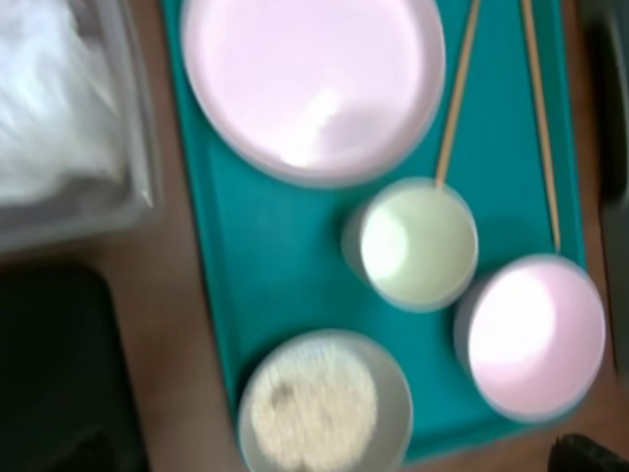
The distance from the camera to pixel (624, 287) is 456 millimeters.
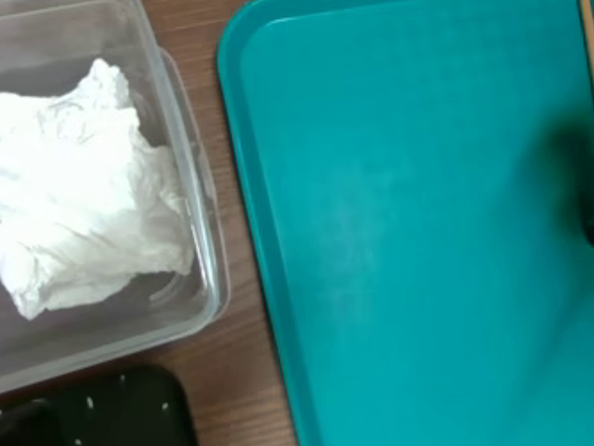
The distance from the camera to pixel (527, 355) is 406 millimeters.
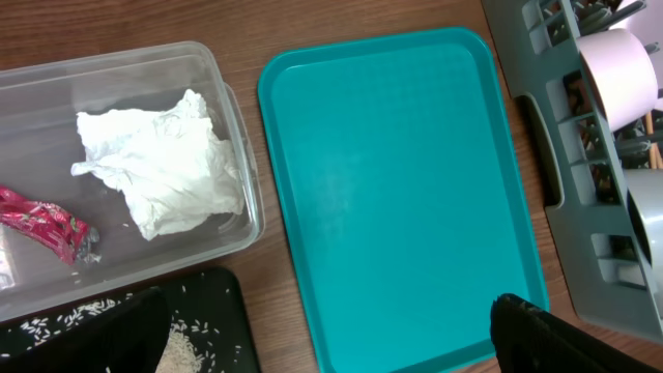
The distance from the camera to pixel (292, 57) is 395 millimeters.
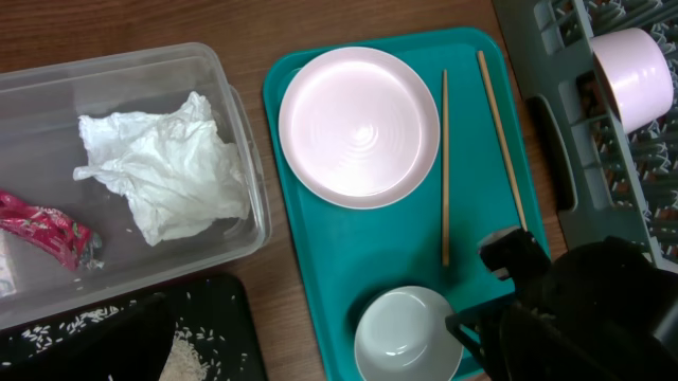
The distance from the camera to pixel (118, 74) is 291 millimeters.
